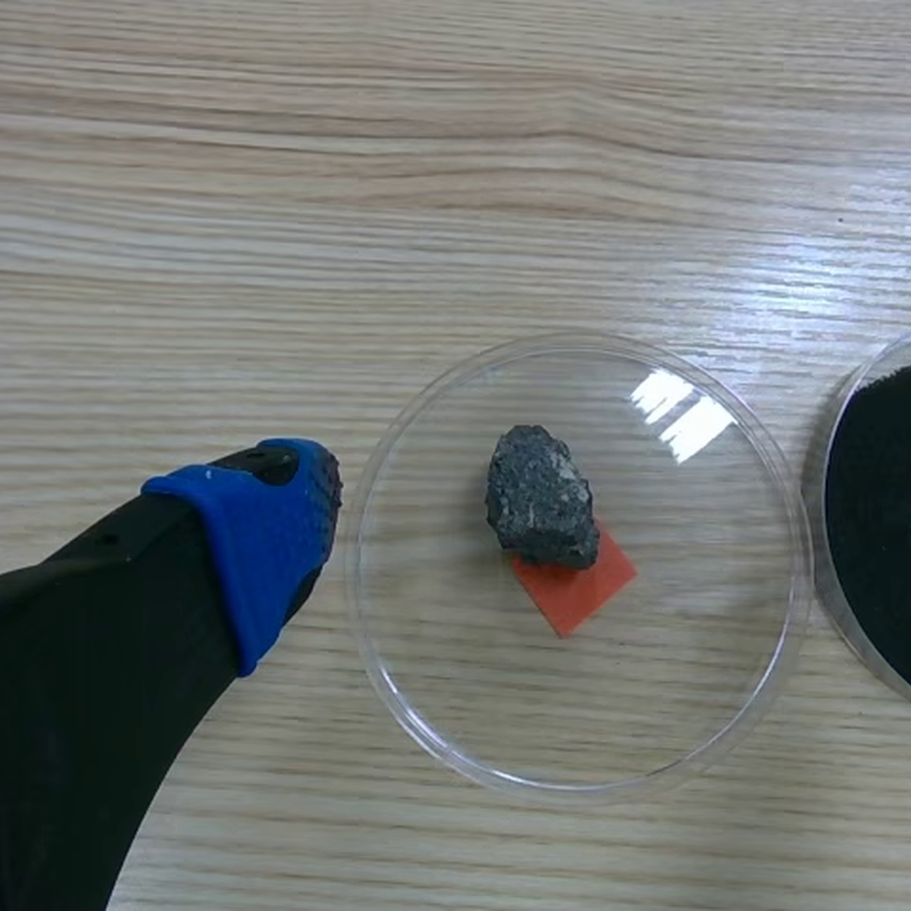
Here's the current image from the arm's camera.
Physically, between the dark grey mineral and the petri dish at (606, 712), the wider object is the petri dish.
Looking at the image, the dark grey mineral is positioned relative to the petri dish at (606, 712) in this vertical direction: up.
